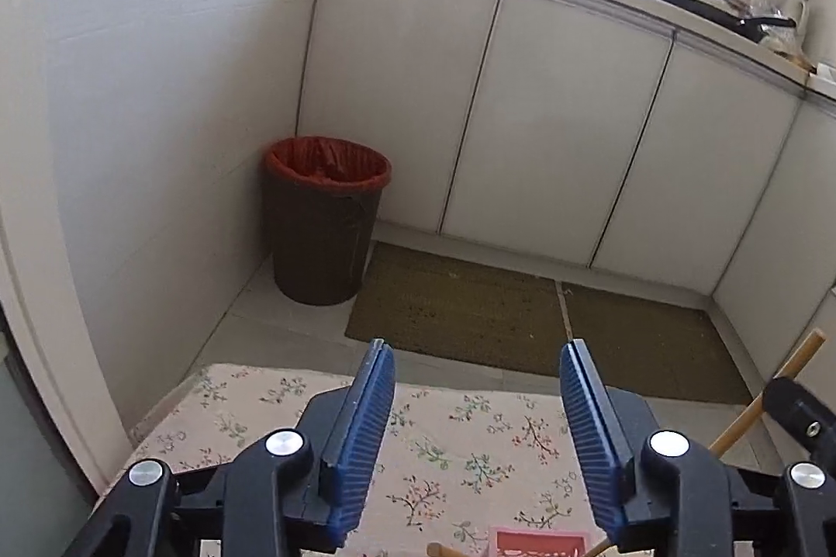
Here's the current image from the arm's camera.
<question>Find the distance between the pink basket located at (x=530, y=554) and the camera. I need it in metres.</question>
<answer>0.304 metres.</answer>
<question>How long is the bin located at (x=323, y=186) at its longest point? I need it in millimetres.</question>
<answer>365 millimetres.</answer>
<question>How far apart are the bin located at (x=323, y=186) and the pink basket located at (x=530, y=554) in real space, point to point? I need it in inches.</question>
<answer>27.3 inches.</answer>
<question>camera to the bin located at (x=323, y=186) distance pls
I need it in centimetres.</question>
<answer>82.3 centimetres.</answer>
